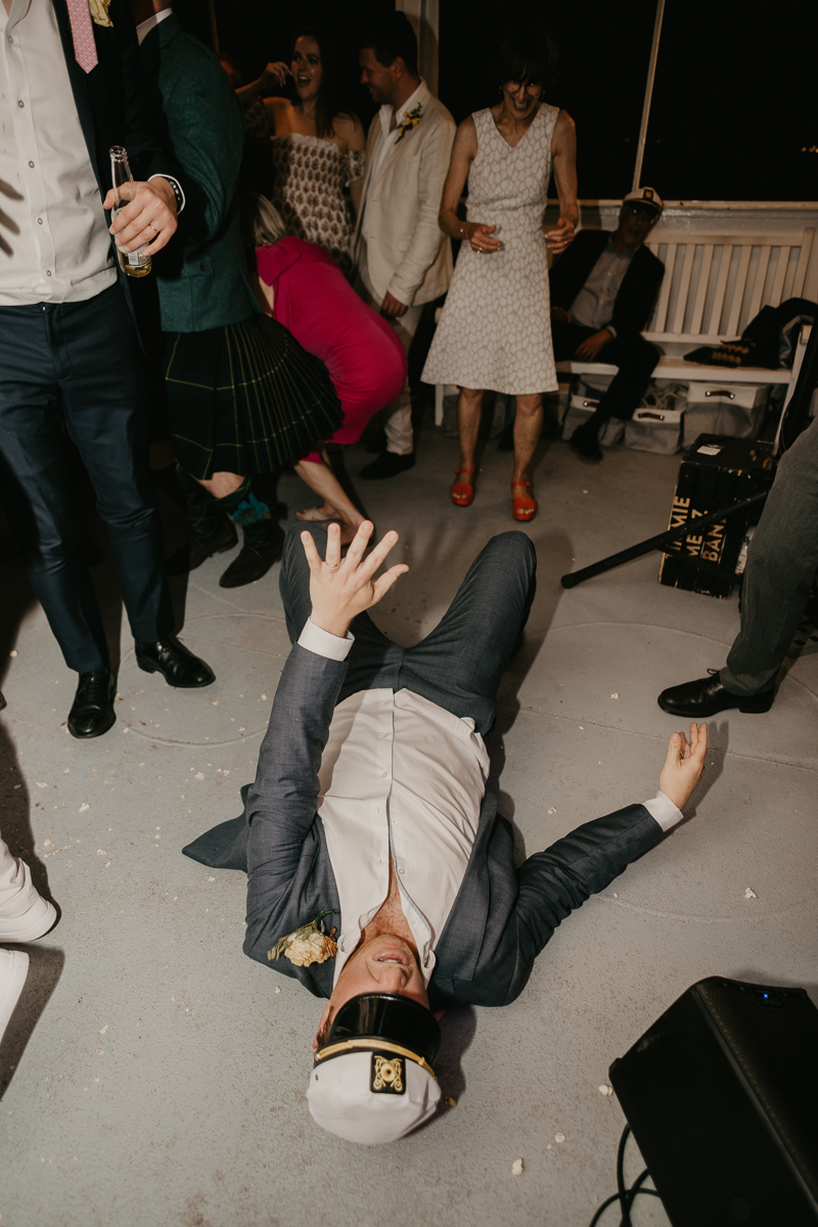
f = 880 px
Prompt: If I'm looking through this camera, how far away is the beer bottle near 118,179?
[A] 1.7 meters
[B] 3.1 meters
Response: [A]

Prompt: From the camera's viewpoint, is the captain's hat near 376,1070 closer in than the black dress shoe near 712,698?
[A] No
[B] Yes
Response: [B]

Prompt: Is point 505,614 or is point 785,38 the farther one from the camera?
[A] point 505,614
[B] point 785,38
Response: [B]

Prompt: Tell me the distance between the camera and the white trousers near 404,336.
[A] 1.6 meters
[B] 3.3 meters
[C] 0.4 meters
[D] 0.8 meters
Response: [B]

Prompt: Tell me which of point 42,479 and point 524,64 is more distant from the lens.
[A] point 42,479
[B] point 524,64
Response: [B]

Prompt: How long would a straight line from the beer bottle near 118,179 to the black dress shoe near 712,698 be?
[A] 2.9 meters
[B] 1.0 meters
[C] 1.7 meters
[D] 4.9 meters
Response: [C]

